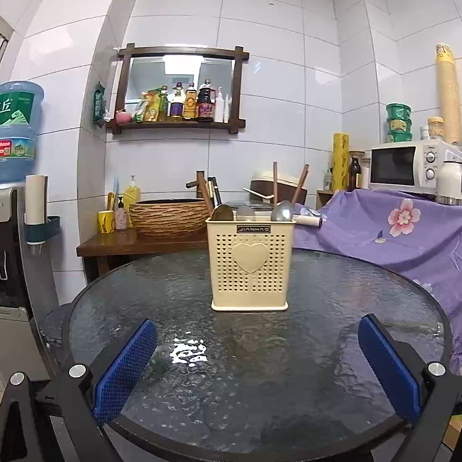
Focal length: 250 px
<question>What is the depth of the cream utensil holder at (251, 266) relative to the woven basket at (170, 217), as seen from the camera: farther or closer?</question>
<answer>closer</answer>
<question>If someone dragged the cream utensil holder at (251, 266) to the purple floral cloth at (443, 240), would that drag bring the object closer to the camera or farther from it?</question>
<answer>farther</answer>
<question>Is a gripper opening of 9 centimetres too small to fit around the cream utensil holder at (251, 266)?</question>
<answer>Yes</answer>
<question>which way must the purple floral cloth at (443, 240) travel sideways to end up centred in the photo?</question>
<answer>left</answer>
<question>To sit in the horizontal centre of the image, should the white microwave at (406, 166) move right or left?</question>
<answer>left</answer>
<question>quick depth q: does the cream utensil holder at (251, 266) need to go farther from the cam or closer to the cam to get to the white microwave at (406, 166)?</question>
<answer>farther</answer>
